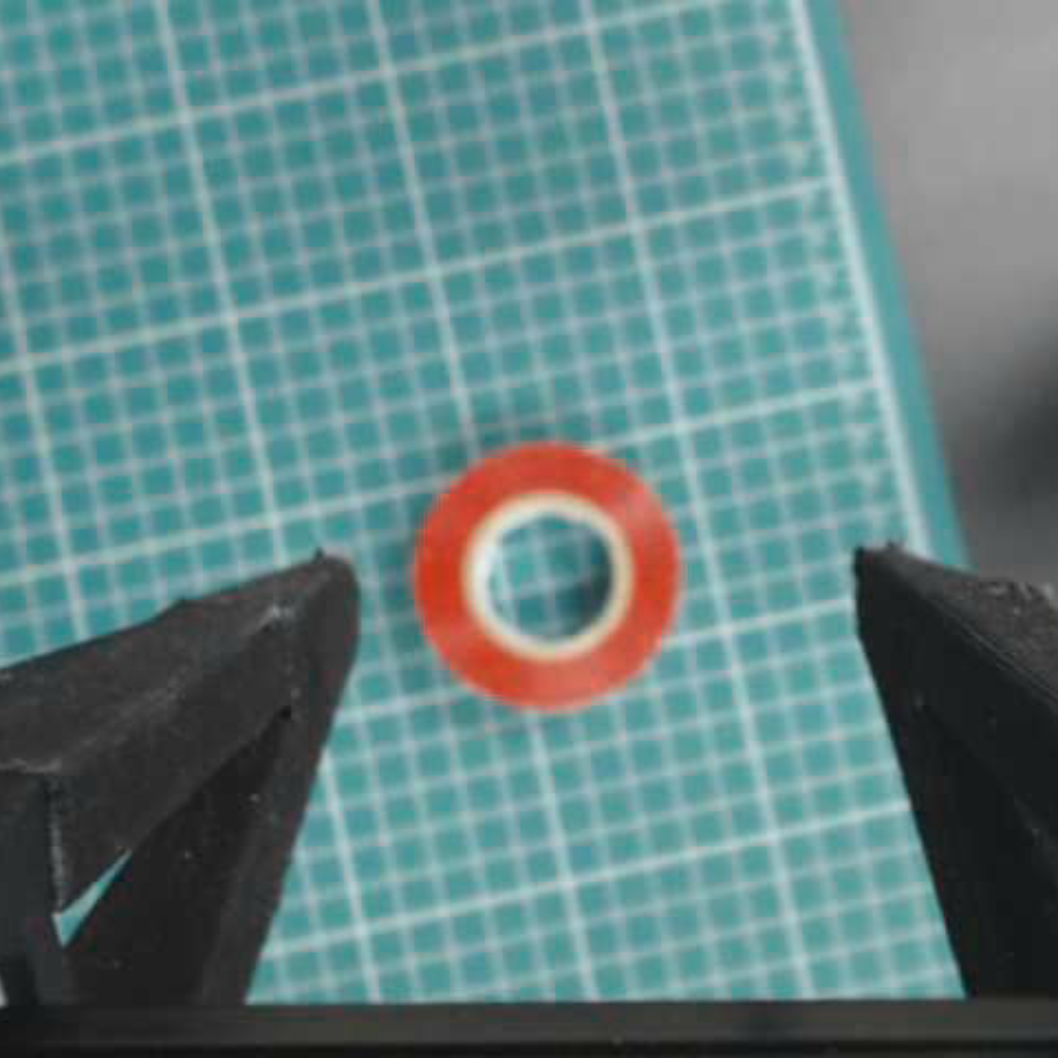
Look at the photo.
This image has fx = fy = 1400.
**Question:** Estimate the red tape's real width, not how big it looks in the image.
(a) 0.13 m (b) 0.06 m
**Answer:** b

